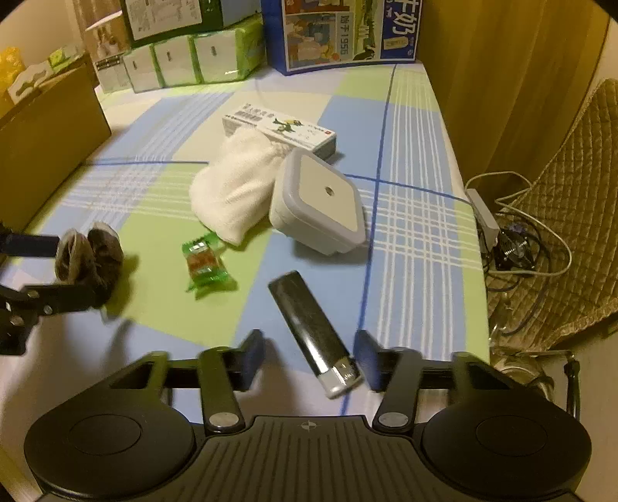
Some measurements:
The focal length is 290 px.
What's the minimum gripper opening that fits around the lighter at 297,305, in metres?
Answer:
0.023
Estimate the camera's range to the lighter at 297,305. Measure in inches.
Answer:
7.0
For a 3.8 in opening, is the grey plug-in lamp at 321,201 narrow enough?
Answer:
yes
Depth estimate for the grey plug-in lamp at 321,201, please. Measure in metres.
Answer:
0.178
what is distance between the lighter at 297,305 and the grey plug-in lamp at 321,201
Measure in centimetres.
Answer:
6.6
